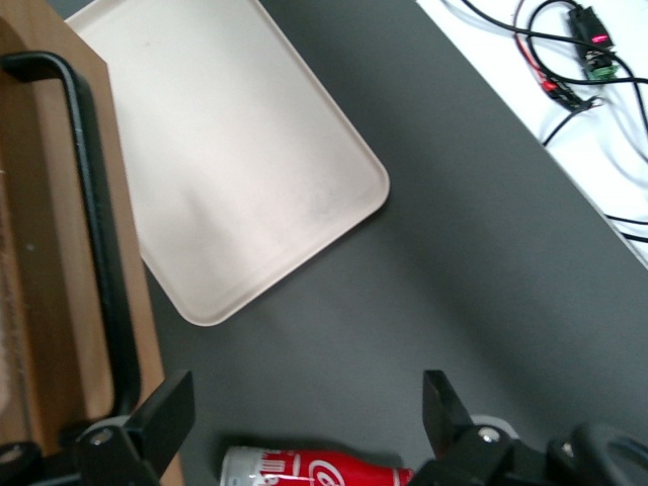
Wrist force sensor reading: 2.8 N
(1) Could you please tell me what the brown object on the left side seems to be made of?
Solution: Wood
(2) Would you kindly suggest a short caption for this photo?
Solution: Robot gripper above a grey tabletop
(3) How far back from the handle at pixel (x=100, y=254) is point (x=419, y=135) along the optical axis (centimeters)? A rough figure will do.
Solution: 27 centimetres.
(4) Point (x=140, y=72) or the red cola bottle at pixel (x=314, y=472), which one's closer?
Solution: The red cola bottle at pixel (x=314, y=472).
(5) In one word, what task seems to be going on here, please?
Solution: Grasping
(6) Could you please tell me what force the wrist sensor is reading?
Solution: The wrist force sensor reads 2.8 N.
